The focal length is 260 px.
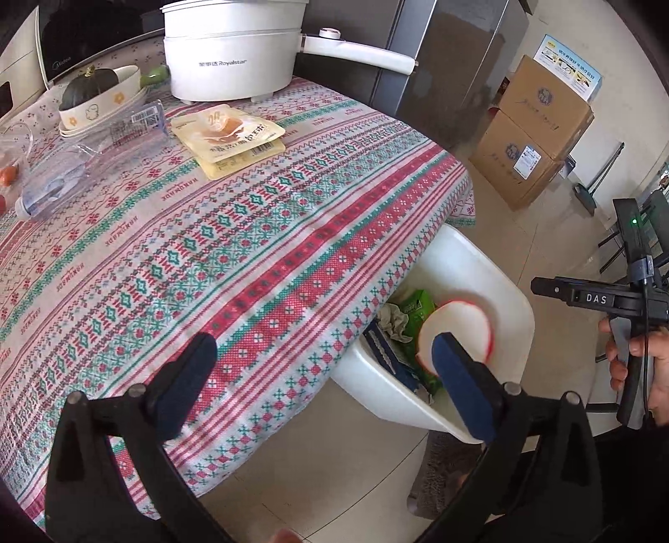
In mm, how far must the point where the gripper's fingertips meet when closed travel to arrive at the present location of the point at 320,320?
40

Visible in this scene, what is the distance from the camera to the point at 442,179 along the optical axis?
0.935ft

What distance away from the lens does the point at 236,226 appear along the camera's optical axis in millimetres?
202

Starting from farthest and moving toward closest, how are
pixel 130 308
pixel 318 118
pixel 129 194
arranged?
1. pixel 318 118
2. pixel 129 194
3. pixel 130 308

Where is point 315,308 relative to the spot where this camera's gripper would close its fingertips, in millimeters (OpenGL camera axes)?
(-5, 3, -44)

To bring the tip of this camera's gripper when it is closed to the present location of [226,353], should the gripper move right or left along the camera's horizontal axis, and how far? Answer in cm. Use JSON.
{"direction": "left", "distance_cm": 6.2}

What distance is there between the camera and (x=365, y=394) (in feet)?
1.103

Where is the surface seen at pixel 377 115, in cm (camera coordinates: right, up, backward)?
(8.6, 23.6, -35.6)

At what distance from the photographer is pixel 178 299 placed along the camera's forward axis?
0.533 feet

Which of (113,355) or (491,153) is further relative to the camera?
(491,153)

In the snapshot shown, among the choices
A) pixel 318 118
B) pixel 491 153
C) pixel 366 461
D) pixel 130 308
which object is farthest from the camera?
pixel 491 153

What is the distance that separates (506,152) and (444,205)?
0.884 m

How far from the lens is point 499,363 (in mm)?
277

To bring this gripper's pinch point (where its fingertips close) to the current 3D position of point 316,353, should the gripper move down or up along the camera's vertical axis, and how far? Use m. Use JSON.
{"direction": "down", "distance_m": 0.024}

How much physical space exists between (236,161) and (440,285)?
0.341 meters

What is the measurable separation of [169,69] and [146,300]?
13.64 inches

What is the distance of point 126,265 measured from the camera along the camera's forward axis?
0.166 meters

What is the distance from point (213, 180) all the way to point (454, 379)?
0.247m

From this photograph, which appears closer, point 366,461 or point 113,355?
point 113,355

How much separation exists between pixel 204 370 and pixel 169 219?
15.7 centimetres

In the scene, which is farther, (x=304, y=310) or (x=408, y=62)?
(x=408, y=62)

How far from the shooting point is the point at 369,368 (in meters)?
0.211

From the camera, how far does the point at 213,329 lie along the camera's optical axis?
15.6cm

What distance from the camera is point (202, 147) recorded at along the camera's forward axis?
227 mm

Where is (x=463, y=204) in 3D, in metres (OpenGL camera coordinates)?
(0.218, 0.091, -0.352)

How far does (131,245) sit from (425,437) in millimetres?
567

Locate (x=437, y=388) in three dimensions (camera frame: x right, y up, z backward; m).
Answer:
(0.191, -0.211, -0.362)
